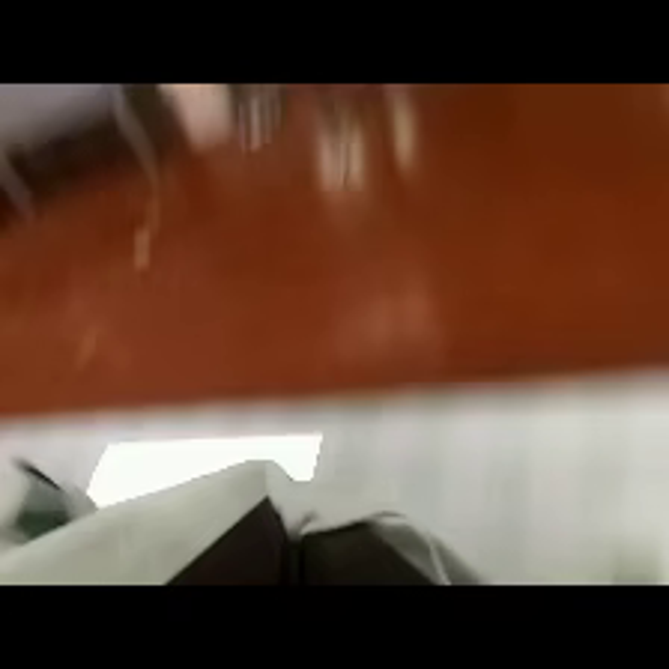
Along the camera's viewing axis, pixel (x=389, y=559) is 14 centimeters out.
